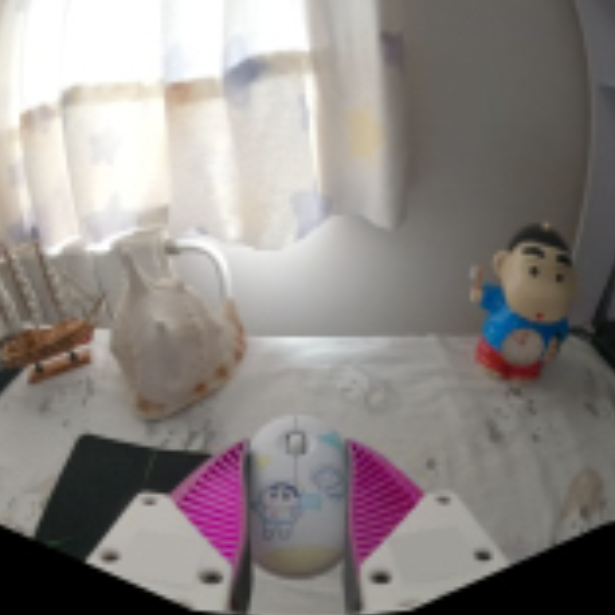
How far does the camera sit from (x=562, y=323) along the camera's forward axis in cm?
38.3

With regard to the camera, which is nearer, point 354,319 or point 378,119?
point 378,119

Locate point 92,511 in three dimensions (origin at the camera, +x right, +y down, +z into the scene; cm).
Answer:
(-24.0, 22.7, 27.1)

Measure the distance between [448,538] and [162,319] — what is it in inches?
14.35

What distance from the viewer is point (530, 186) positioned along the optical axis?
1.946 ft

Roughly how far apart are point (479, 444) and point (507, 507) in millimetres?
95

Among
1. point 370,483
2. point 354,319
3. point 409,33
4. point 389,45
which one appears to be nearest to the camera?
point 370,483

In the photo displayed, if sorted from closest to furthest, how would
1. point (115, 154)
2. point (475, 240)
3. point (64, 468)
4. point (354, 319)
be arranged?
point (64, 468) → point (115, 154) → point (475, 240) → point (354, 319)

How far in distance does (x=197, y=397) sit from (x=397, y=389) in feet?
0.88

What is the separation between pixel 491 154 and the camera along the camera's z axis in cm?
57.7

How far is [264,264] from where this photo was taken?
758 mm

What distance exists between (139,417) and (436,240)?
2.141ft

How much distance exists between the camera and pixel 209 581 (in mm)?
62

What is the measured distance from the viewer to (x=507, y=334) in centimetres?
41.3

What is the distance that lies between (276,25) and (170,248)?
502 mm

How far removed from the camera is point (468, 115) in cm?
54.4

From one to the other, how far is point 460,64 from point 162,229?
0.72 m

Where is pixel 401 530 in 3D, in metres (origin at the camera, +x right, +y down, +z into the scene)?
(0.027, 0.063, 0.079)

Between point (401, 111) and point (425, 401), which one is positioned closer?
point (425, 401)

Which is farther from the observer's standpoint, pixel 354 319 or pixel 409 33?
pixel 354 319

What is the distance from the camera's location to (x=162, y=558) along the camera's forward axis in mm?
63

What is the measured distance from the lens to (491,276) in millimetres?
720

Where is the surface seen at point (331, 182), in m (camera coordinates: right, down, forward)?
(0.046, -0.241, 0.628)
